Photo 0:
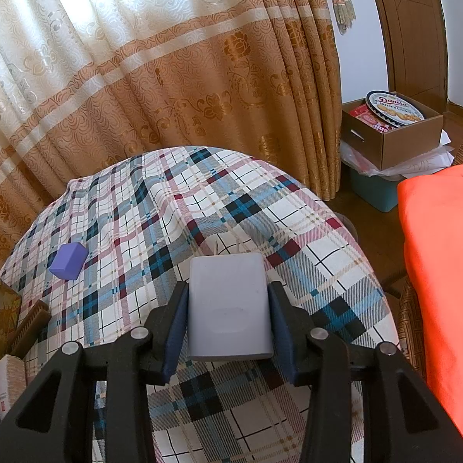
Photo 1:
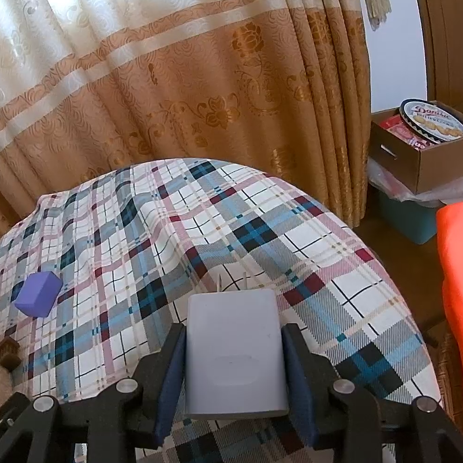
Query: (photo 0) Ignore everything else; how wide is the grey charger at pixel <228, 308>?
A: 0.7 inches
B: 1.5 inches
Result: B: 1.5 inches
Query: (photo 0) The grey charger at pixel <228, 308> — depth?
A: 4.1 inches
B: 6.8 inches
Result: A: 4.1 inches
